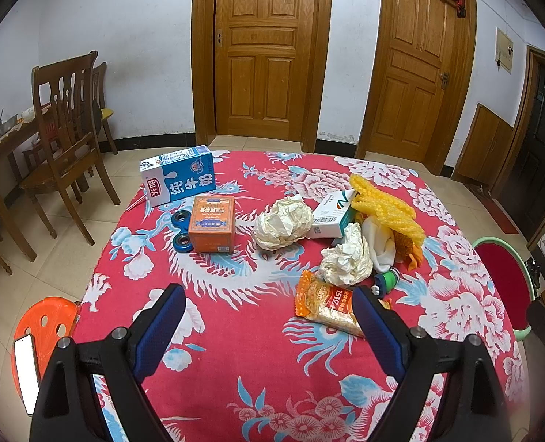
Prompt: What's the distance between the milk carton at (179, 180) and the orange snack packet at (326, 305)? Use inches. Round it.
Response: Approx. 10 in

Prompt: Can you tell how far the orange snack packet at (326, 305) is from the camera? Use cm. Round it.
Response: Approx. 19 cm

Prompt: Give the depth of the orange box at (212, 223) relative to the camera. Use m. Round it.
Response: Approx. 0.22 m

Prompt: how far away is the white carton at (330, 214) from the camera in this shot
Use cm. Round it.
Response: Approx. 26 cm

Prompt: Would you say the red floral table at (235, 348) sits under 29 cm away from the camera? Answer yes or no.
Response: Yes

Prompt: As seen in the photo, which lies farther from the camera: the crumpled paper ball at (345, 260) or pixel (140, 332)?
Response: The crumpled paper ball at (345, 260)

